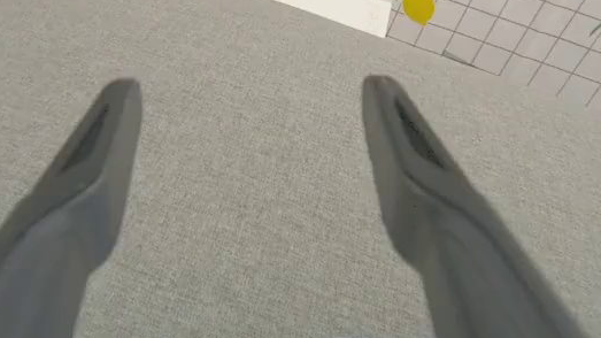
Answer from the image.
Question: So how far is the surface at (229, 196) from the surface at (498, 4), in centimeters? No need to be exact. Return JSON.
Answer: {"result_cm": 74}

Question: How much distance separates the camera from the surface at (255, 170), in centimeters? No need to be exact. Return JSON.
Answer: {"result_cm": 29}

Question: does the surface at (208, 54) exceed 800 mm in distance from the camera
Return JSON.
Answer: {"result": false}

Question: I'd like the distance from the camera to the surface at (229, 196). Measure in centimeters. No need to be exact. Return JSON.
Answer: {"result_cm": 28}

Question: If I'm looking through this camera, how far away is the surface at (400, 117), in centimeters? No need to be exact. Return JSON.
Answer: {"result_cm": 10}

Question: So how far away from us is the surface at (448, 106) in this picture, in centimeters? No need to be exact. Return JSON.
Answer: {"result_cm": 38}

